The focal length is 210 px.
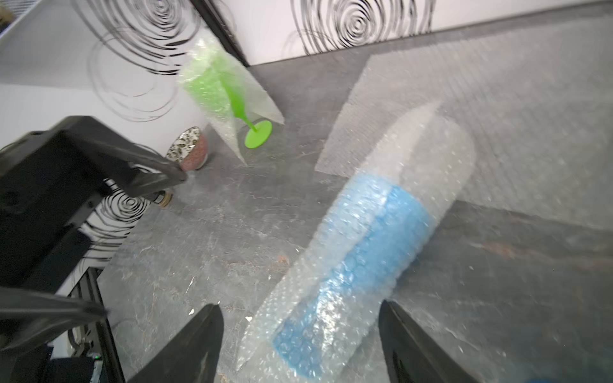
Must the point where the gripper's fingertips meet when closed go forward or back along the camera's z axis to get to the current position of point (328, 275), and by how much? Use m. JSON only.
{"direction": "forward", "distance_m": 0.087}

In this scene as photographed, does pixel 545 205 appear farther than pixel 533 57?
No

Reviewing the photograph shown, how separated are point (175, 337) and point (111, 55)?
71.3 centimetres

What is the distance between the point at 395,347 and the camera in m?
0.084

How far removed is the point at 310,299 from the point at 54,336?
0.158m

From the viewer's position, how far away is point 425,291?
0.209 metres

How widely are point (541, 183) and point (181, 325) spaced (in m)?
0.483

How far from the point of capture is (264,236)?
13.34 inches

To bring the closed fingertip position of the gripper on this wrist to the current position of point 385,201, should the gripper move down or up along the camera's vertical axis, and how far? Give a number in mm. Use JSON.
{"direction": "up", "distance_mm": 42}

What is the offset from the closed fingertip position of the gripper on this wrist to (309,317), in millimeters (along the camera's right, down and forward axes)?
(7, 48, 85)

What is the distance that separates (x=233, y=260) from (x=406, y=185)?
0.281 m

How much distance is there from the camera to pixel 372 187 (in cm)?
19.0

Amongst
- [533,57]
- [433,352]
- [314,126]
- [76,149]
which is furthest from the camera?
[314,126]

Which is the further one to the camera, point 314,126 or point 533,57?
point 314,126

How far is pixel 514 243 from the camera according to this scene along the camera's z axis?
194 millimetres

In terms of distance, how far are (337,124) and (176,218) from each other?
0.406 metres

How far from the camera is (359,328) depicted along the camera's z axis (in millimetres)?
188

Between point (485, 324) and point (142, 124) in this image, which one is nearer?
point (485, 324)

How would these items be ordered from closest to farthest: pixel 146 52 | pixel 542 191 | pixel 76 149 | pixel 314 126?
pixel 76 149, pixel 542 191, pixel 314 126, pixel 146 52

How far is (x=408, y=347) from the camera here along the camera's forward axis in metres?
0.073

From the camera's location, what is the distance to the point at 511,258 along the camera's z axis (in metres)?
0.190

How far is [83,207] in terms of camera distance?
159mm

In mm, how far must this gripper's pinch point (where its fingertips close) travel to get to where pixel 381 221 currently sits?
113

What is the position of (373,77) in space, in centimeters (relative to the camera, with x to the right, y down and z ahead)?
(13.2, -19.1, 38.8)

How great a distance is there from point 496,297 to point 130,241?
0.700m

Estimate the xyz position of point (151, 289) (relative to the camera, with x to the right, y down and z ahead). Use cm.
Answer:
(-28.8, 17.9, 41.4)

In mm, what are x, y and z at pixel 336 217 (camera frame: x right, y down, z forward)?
(33, 23, 195)
